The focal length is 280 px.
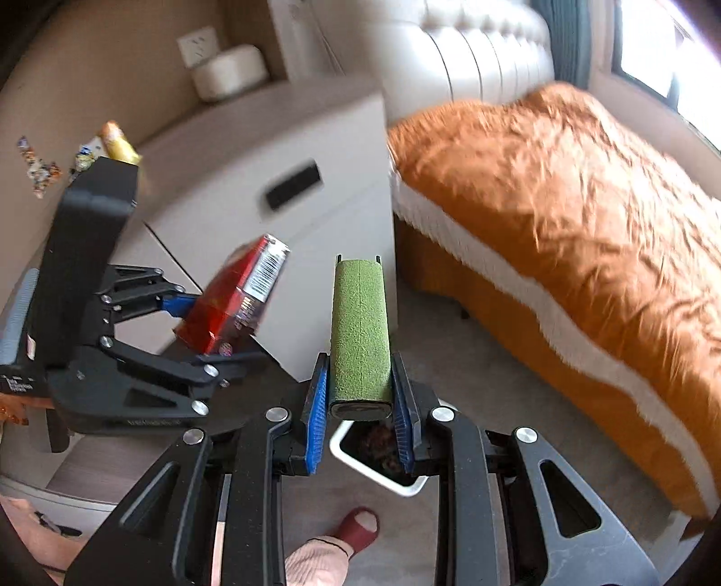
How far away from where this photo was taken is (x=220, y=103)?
0.36 meters

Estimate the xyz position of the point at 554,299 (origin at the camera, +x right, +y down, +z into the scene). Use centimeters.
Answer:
(38.9, 1.0, 45.4)

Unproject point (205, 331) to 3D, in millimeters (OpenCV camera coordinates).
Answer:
(-95, 22, 151)

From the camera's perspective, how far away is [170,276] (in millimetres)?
254

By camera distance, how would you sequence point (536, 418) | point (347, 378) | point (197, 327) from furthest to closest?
point (536, 418) → point (197, 327) → point (347, 378)

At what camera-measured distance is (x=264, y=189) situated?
284 mm

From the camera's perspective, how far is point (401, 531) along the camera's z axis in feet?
1.89

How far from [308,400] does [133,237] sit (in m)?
0.24

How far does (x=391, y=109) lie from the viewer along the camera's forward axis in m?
0.56

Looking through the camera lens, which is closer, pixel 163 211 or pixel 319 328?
pixel 163 211

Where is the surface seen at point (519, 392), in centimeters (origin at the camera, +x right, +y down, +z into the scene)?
(52.4, 31.9, 76.0)

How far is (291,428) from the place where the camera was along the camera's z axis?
2.90 inches

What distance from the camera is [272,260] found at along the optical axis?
0.18 metres

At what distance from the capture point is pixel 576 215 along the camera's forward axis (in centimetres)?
46.6

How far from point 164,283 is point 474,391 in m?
0.87

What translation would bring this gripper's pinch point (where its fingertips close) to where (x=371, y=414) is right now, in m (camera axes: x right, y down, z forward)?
(0.004, 0.013, -0.022)

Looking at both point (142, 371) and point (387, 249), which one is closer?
point (142, 371)

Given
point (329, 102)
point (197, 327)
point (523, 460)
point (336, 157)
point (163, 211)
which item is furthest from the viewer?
point (336, 157)

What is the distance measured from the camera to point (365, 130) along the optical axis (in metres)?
0.33

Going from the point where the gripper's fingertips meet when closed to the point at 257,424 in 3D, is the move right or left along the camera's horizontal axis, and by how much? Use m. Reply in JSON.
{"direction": "left", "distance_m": 0.030}

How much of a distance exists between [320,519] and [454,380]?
615mm

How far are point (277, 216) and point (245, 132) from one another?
0.387ft

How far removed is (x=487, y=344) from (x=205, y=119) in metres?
0.98

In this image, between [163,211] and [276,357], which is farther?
[276,357]

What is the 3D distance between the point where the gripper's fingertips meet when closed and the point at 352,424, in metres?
0.48

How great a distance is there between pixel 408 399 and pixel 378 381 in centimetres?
2.1

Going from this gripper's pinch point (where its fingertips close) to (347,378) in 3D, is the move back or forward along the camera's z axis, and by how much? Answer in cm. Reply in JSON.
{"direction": "back", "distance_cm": 2.6}
